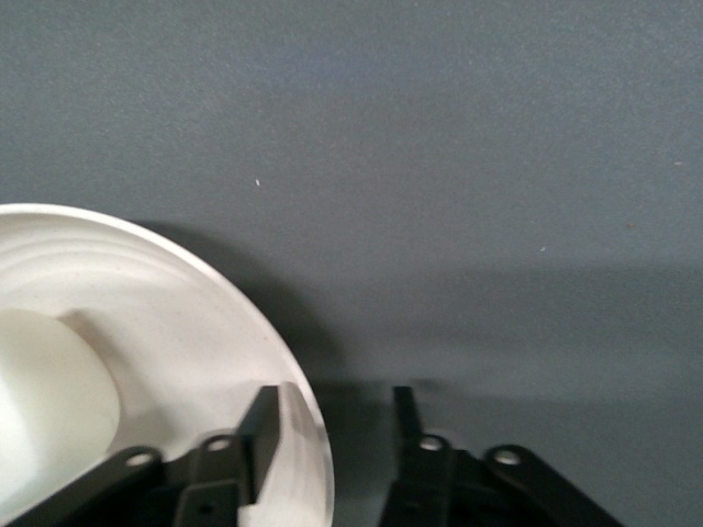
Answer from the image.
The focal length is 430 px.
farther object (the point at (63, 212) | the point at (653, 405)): point at (653, 405)
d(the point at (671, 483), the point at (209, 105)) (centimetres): 23.9
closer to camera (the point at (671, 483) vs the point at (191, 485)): point at (191, 485)
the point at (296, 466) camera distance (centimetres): 16.9
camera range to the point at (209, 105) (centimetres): 15.9
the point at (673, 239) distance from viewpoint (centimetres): 15.7
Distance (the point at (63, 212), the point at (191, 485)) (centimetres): 10.6
